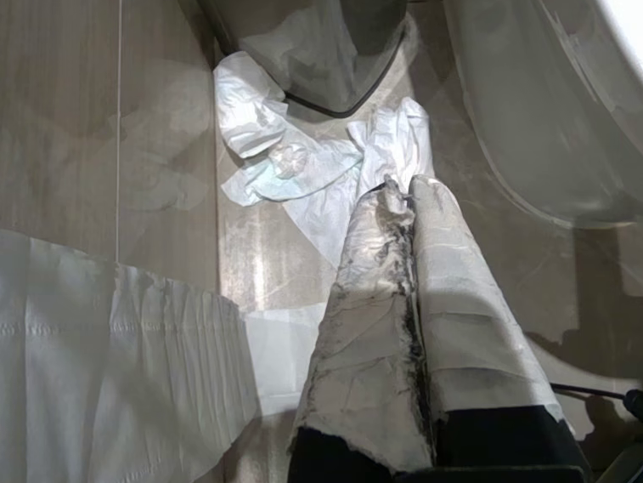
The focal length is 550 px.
Operator: Which of pixel (324, 68) and pixel (510, 235) is at the greater distance from the camera? Use a full sentence.
Robot: From the camera's viewpoint, the farther of pixel (324, 68) and pixel (510, 235) is pixel (510, 235).
